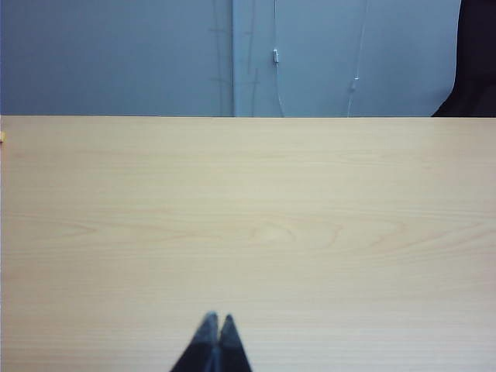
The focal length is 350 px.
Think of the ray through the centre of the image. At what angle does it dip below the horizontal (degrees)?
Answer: 29
